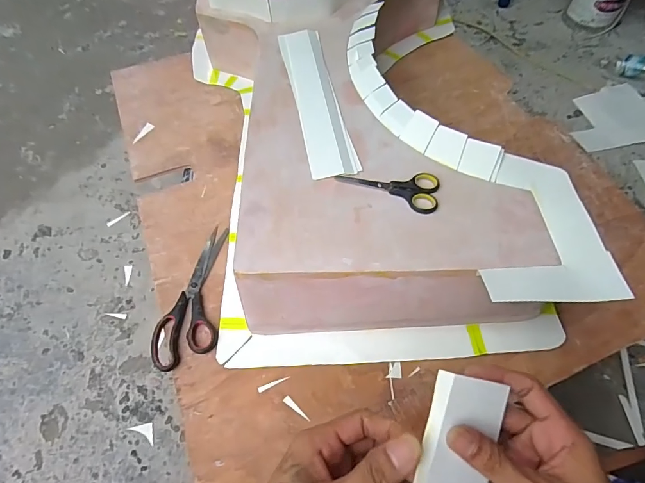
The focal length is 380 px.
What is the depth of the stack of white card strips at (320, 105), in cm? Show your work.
Edges: (301, 30), (337, 176)
True size across the line of sight ≈ 24.3 cm
Apparent size = √((337 − 301)² + (176 − 30)²) = 150 px
Distance = focal length × true size / apparent size = 380 × 24.3 / 150 = 61.6 cm
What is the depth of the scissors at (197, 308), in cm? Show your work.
Edges: (228, 228), (151, 358)
True size across the line of sight ≈ 23.0 cm
Apparent size = √((228 − 151)² + (358 − 228)²) = 151 px
Distance = focal length × true size / apparent size = 380 × 23.0 / 151 = 57.9 cm
